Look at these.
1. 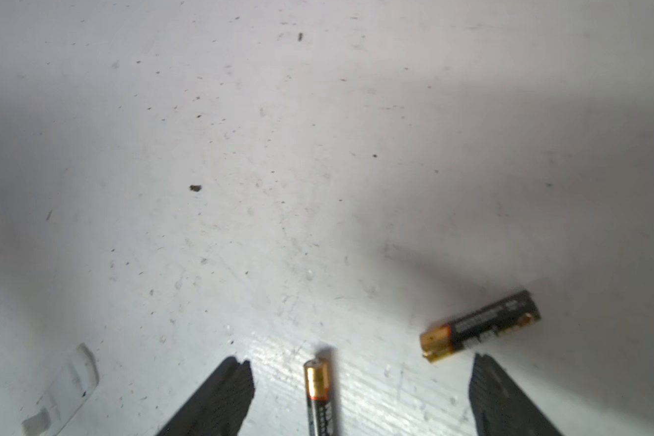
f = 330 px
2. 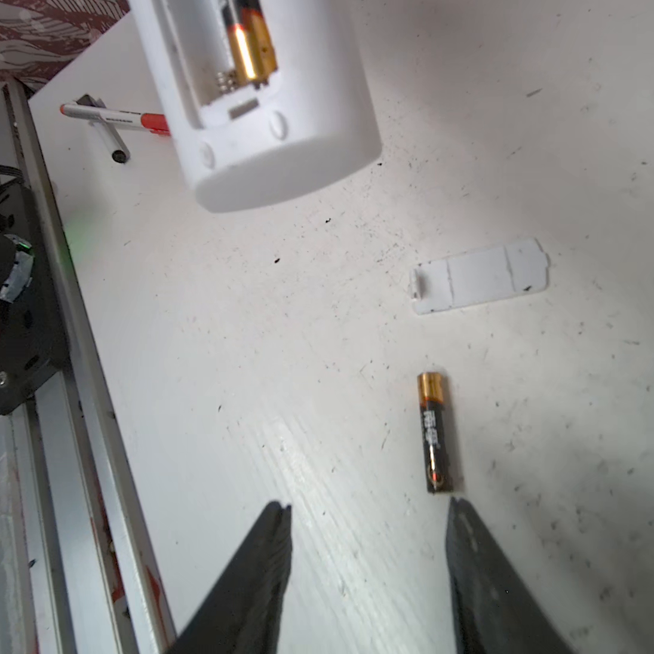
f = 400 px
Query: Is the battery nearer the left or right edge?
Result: Right
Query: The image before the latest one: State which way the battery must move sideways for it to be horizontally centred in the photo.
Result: Left
